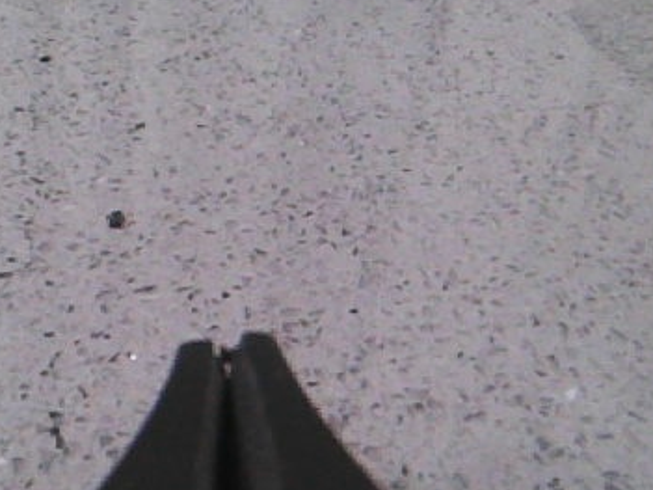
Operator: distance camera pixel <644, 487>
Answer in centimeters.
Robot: 16 cm.
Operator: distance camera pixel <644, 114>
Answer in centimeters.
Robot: 25 cm.
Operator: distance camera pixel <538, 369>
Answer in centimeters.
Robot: 18 cm.
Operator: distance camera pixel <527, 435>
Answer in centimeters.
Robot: 17 cm.
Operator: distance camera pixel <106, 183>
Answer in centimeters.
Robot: 20 cm.
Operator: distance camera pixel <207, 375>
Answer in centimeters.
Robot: 10 cm.
